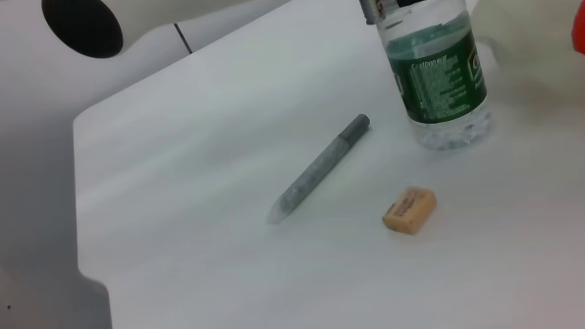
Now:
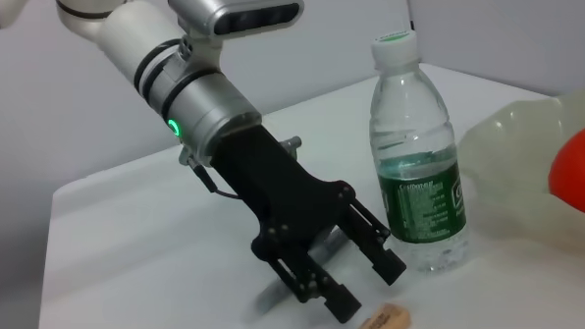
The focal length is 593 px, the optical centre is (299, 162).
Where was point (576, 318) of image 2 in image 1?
out of view
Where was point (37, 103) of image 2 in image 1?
[36, 32]
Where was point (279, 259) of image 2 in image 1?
moved
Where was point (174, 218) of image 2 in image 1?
[190, 131]
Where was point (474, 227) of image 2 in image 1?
[496, 98]
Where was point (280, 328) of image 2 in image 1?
[307, 225]
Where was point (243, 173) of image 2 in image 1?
moved
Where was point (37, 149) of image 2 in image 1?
[46, 79]
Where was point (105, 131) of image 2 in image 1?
hidden
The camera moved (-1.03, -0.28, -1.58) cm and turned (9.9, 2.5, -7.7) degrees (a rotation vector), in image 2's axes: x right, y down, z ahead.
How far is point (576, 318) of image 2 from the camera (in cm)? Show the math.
Same point in image 1: out of view, so can't triangulate
Depth by eye ≈ 37.7 cm
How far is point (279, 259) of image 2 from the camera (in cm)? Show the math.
Same point in image 1: it moved, so can't triangulate
Depth by eye ≈ 38.8 cm
